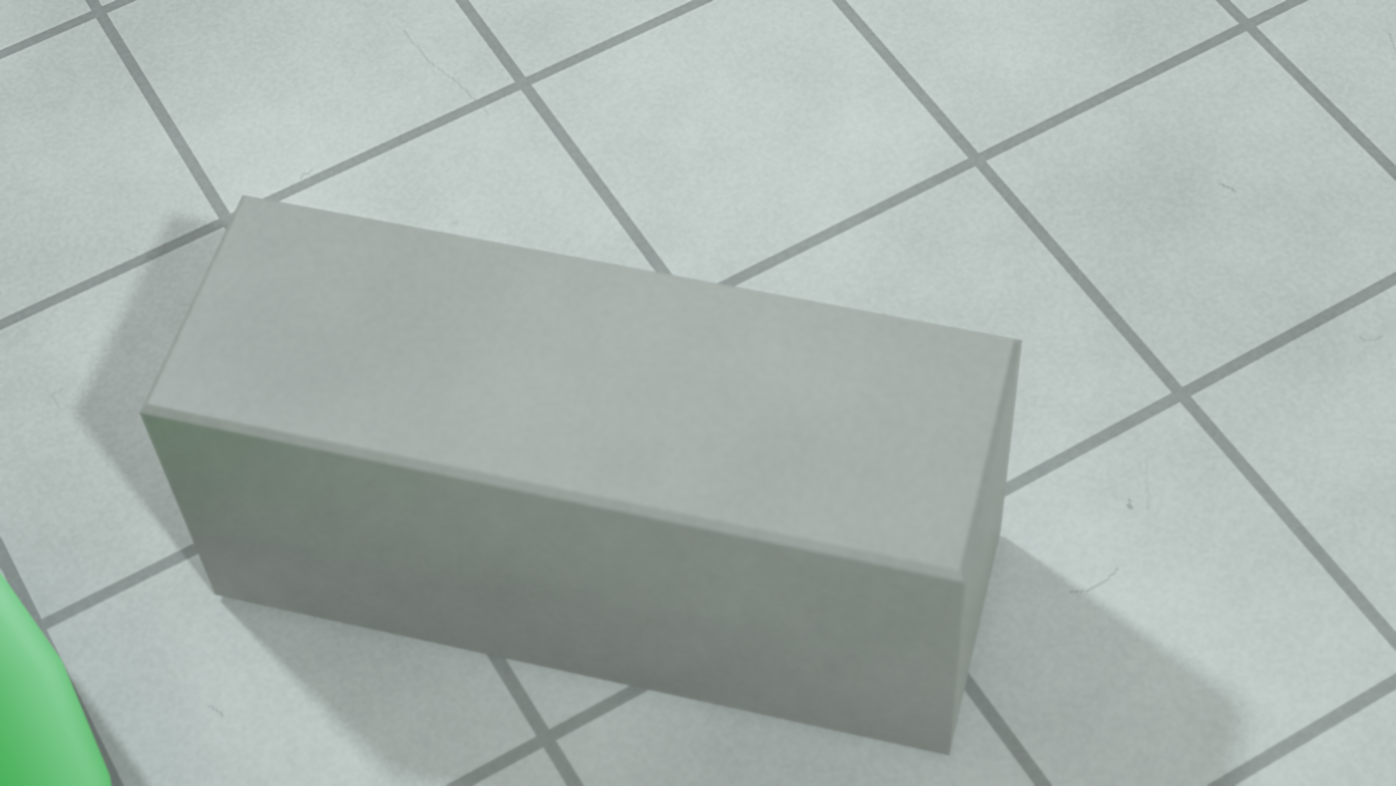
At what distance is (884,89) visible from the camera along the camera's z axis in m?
0.35

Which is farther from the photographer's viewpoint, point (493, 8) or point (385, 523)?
point (493, 8)

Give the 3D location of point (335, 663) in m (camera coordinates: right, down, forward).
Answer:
(-0.045, 0.034, 0.304)

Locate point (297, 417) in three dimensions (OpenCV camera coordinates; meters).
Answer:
(-0.045, 0.003, 0.273)

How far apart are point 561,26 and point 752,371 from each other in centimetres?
10.7

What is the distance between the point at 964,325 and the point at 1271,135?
5.6cm

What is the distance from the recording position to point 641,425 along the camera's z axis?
0.887 ft

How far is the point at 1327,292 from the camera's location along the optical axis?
1.081 feet

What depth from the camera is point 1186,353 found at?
0.33 meters

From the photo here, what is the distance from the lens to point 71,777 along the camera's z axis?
11.05 inches

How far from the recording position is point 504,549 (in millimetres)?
279

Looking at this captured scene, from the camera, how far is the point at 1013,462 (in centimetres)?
31.6

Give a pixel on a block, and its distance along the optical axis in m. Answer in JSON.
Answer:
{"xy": [592, 467], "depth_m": 0.267}

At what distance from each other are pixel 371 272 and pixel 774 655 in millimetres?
65

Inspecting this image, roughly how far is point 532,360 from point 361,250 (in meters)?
0.03

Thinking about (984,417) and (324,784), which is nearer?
(984,417)

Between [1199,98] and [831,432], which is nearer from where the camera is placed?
[831,432]

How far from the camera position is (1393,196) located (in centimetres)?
33.8
